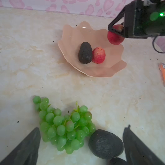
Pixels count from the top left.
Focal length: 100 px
Q1. The avocado at (85,53): how far in front of the fingers, along the direction the hand points, in cm?
A1. Roughly 28.5 cm.

Q2. How far laterally do the gripper fingers have to travel to be aligned with the avocado at (85,53), in cm?
A2. 1.7 cm to the right.

